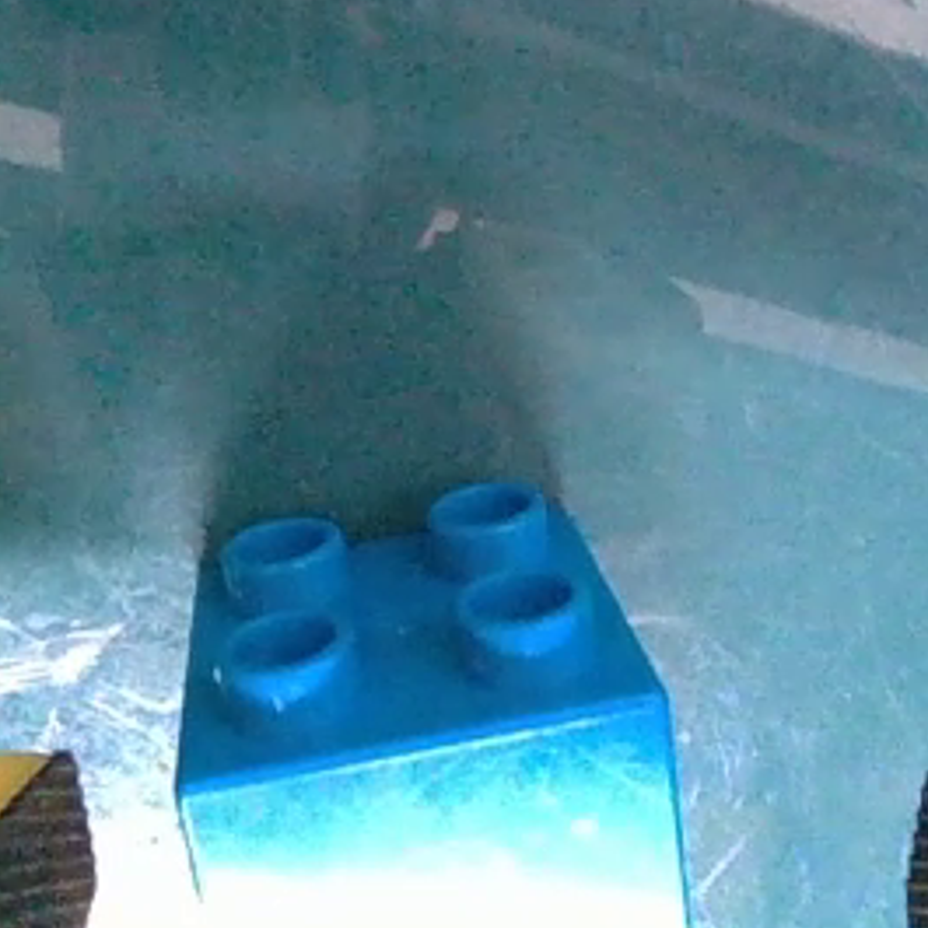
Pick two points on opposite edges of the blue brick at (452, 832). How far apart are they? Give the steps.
Physical size: about 3.1 cm
Edge pixels: (190, 859), (678, 810)
Size in pixels = sqrt((678 - 190)^2 + (859 - 810)^2) = 490 px
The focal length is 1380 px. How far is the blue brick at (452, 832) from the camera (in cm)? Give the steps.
Distance from the camera = focal length * physical size / size in pixels = 1380 * 3.1 / 490 = 8.7 cm
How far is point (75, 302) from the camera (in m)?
0.11
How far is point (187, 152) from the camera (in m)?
0.11
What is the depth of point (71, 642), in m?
0.11
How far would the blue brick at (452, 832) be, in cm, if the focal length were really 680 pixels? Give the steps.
Distance from the camera = focal length * physical size / size in pixels = 680 * 3.1 / 490 = 4.3 cm
